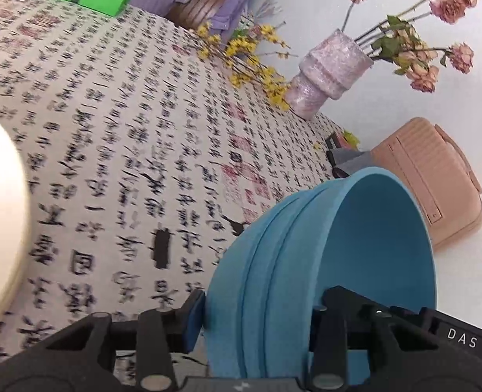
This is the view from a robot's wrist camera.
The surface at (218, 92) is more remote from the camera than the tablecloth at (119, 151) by 236 mm.
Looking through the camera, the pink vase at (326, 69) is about 631 mm away.
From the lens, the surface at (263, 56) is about 1809 mm away.
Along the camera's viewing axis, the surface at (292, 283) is 88 mm out.
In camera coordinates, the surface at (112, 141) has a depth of 288 mm.
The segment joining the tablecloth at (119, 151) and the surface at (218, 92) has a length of 289 mm.
